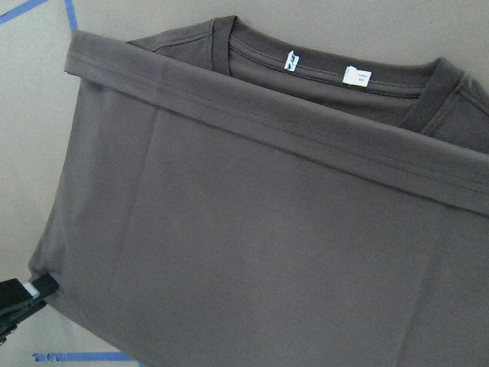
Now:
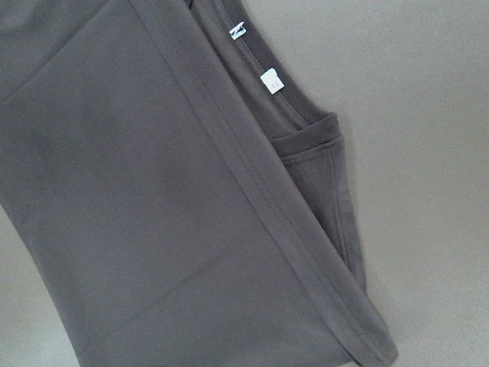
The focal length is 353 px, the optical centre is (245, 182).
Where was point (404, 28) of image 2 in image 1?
out of view
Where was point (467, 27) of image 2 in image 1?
out of view
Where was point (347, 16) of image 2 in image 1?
out of view
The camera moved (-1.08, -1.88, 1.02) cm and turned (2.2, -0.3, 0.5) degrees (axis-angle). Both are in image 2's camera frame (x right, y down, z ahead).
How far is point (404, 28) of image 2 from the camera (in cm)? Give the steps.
Same point in image 1: out of view, so can't triangulate
Depth by eye ≈ 26.1 cm
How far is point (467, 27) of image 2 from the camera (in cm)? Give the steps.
Same point in image 1: out of view, so can't triangulate
Depth by eye ≈ 24.8 cm
